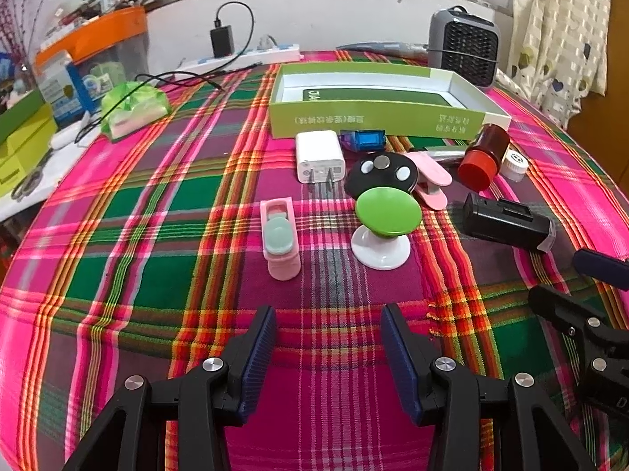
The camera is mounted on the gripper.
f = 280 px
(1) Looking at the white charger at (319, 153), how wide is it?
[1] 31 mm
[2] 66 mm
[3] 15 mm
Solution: 1
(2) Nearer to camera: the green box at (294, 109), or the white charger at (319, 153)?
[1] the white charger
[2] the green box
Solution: 1
